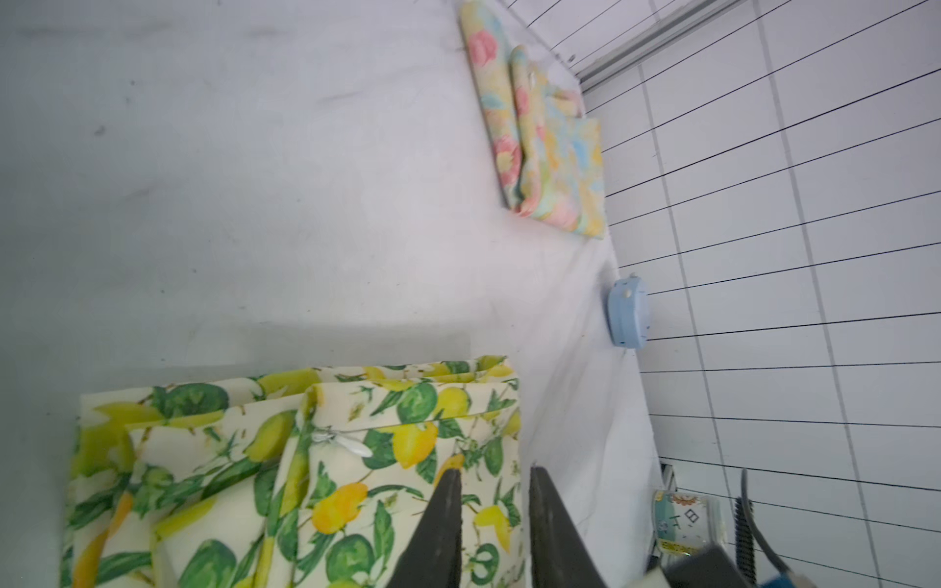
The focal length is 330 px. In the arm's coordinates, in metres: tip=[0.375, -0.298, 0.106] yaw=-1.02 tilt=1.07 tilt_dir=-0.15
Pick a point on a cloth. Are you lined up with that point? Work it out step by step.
Cloth: at (269, 480)
Spot straight below the gripper: (354, 457)
Gap right in the image ≈ -0.026 m
Gap up in the image ≈ -0.005 m
Image right, in the arm's axes = (cos(yaw), sin(yaw)) = (cos(-1.02), sin(-1.02)) = (0.523, -0.852)
Image up, in the arm's axes = (-sin(yaw), cos(yaw)) = (0.852, 0.523)
Move = gap right × image right + gap up × image up = -0.026 × (0.523, -0.852) + (-0.005) × (0.852, 0.523) = (-0.018, 0.020) m
New position = tip + move = (0.375, -0.298) + (-0.018, 0.020) = (0.357, -0.278) m
Length of the move = √((-0.018)² + 0.020²) = 0.027 m
Lined up (within 0.02 m)? 0.027 ≥ 0.02, so no
